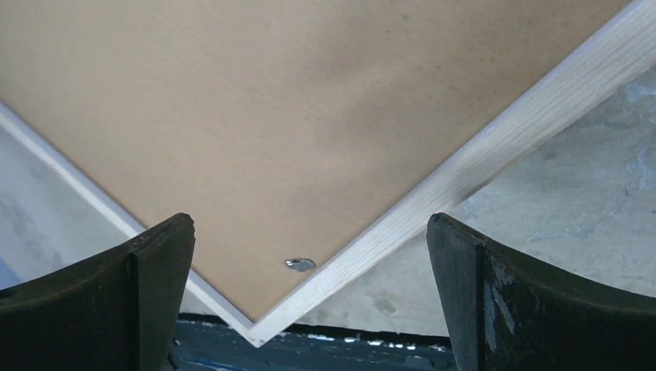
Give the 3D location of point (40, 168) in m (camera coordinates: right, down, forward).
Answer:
(-0.269, -0.016, 0.362)

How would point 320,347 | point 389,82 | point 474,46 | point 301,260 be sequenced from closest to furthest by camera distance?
point 474,46, point 389,82, point 301,260, point 320,347

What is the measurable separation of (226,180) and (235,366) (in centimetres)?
24.1

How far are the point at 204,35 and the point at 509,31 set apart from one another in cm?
13.6

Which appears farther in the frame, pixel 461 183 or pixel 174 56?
pixel 174 56

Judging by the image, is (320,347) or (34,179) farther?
(34,179)

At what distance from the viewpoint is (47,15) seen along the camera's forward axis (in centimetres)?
23.3

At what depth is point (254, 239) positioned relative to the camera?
10.17 inches

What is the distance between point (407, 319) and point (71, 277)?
0.652 feet

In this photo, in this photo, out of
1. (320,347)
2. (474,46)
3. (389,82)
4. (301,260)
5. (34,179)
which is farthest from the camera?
(34,179)

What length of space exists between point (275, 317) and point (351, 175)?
141 millimetres

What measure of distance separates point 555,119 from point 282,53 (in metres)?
0.112

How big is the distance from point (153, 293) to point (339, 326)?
19.2 centimetres

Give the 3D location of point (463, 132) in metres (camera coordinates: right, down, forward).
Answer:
(0.053, -0.021, 0.159)

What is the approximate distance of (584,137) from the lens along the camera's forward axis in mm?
144

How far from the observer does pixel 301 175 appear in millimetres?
209

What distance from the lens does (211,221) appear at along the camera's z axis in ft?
0.888

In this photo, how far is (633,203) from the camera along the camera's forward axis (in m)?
0.149

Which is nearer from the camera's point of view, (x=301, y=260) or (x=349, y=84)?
(x=349, y=84)

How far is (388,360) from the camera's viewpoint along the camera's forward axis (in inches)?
10.58

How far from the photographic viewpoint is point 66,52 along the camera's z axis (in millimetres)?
243

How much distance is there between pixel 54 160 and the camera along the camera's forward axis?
30.5 cm

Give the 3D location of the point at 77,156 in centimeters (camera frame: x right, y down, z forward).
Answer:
(-19.7, -2.2, 30.5)
